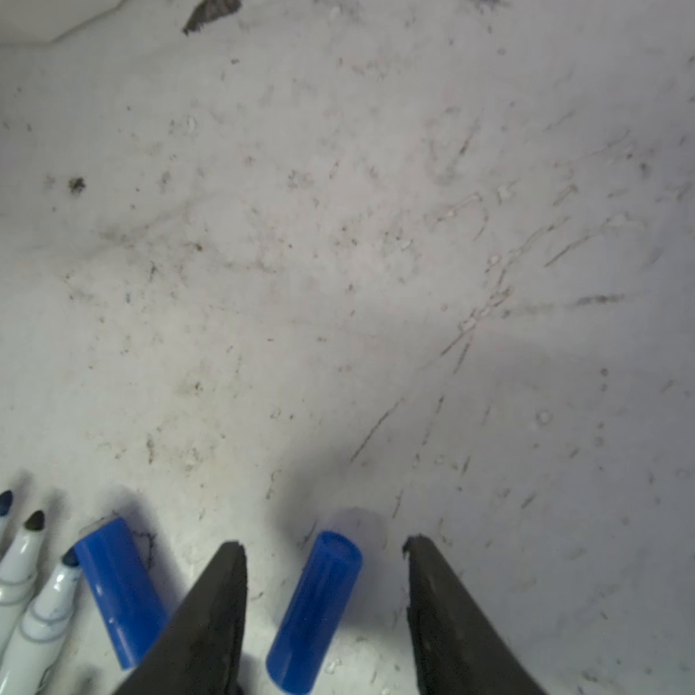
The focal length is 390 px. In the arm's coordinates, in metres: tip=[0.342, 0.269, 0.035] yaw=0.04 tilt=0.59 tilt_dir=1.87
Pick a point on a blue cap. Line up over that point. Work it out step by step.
Blue cap: at (314, 607)
Where the gripper would land: (322, 546)
Gap right in the picture ≈ -0.002 m
Gap up in the picture ≈ -0.013 m
Picture right, in the arm's axes = (cos(yaw), sin(yaw)) = (cos(0.04), sin(0.04)) = (0.999, 0.040)
Picture up, in the arm's axes = (-sin(yaw), cos(yaw)) = (-0.040, 0.999)
Move = gap right × picture right + gap up × picture up = -0.002 × (0.999, 0.040) + (-0.013) × (-0.040, 0.999) = (-0.001, -0.013) m
New position = tip + move = (0.342, 0.269) + (-0.001, -0.013) = (0.341, 0.256) m
Length of the move = √((-0.001)² + (-0.013)²) = 0.013 m
Already lined up (within 0.02 m)? 0.013 < 0.02, so yes
